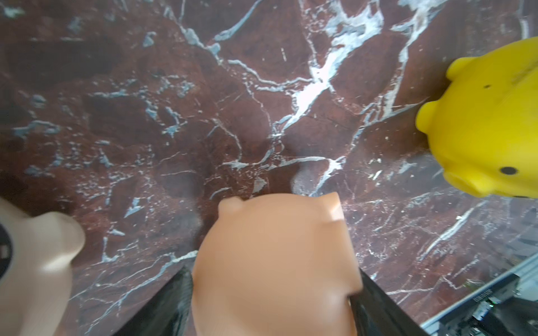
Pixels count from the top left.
1. In the wrist cam view, is the bright yellow plastic piggy bank up or down from where the gripper points, and by how much?
2.1 inches up
2. What lateral offset do the fingertips have to make up to be aligned with the bright yellow plastic piggy bank?
6.0 inches right
3. Can you tell how far the bright yellow plastic piggy bank is from the camera?
5.3 inches
